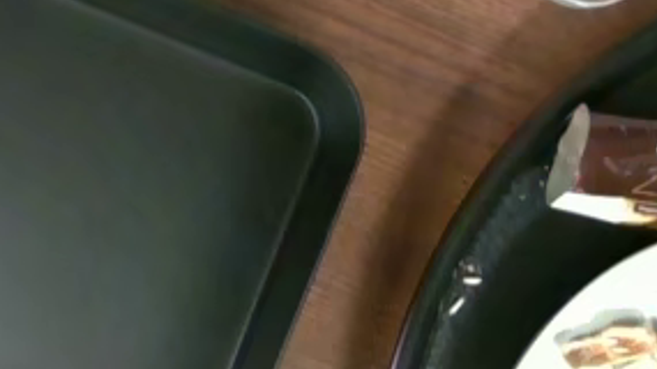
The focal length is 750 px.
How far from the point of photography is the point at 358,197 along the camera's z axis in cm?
25.7

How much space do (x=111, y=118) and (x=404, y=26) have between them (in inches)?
4.00

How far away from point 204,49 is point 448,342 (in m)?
0.13

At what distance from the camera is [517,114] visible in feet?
0.85

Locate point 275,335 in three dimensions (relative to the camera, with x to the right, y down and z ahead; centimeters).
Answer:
(-1.7, 4.9, 24.3)

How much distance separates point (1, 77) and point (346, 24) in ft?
0.37

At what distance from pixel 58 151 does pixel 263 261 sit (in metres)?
0.07

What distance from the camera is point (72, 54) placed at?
24.4 cm

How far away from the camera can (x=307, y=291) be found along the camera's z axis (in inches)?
9.42

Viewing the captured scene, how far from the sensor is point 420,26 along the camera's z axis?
256 mm

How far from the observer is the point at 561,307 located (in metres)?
0.26

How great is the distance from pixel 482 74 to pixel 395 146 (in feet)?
0.13

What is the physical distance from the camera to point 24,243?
24.6 centimetres

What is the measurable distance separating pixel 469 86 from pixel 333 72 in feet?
0.17

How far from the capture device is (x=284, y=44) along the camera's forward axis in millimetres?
238

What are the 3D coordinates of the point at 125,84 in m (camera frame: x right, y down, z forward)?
(-0.065, -0.032, 0.246)

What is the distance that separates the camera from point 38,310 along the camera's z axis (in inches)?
9.72

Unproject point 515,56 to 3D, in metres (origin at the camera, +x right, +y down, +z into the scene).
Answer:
(0.065, -0.045, 0.259)
